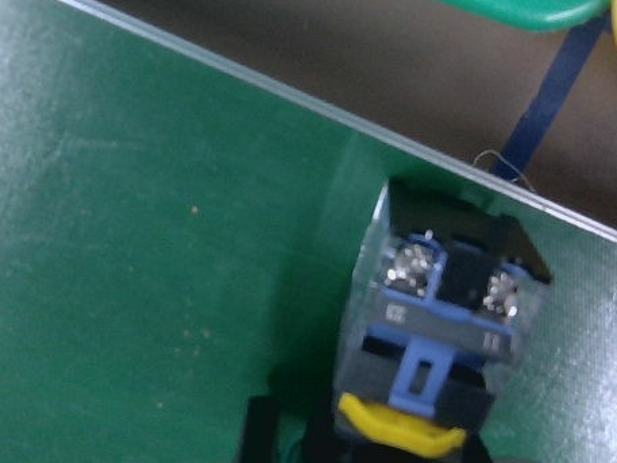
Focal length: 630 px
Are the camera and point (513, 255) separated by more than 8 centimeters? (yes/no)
Yes
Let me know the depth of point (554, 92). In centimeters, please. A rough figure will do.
About 20 centimeters
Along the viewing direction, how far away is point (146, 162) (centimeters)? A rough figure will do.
About 13 centimeters
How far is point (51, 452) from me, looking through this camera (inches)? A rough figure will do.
About 6 inches
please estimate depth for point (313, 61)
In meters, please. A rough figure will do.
About 0.20 meters
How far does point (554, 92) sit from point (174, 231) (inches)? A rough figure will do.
About 5 inches
